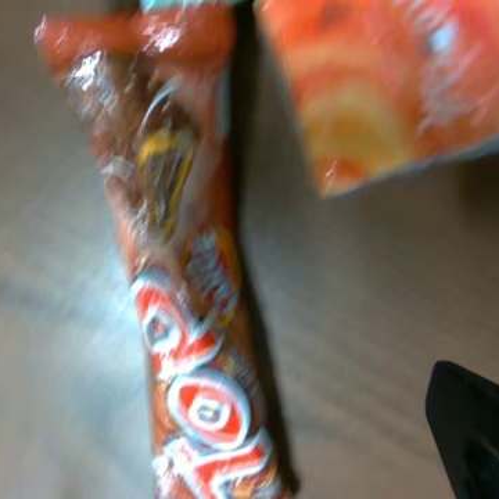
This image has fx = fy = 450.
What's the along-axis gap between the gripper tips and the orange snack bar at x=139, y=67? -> 53 mm forward.
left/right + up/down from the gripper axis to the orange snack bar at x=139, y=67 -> 13 mm left, 65 mm up.
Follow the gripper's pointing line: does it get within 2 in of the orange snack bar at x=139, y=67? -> Nope.
